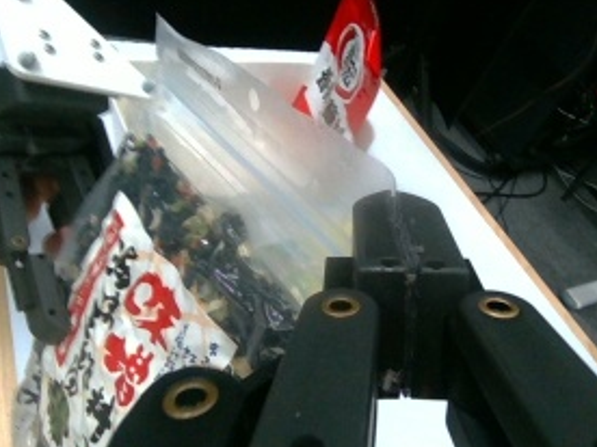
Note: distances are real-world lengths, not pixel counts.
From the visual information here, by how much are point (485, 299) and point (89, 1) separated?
1489 mm

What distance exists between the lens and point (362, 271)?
0.078m

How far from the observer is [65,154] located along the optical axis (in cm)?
25.8

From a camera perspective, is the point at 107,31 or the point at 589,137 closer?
the point at 107,31

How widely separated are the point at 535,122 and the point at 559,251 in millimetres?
466

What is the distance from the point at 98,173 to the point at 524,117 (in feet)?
5.127

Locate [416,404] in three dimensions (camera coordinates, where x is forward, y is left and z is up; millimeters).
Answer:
(388, -99, -152)

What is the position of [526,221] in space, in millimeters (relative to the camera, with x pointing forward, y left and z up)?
(1639, -832, 7)

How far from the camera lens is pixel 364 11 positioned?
1.344ft

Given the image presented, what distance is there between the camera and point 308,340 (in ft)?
0.215

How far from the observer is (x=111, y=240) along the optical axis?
20.7 cm

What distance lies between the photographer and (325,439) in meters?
0.049

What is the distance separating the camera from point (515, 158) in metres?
1.698

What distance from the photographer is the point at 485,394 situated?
0.061 metres

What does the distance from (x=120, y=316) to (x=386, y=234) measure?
0.474 feet

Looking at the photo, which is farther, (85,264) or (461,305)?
(85,264)

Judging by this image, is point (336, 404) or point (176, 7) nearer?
point (336, 404)
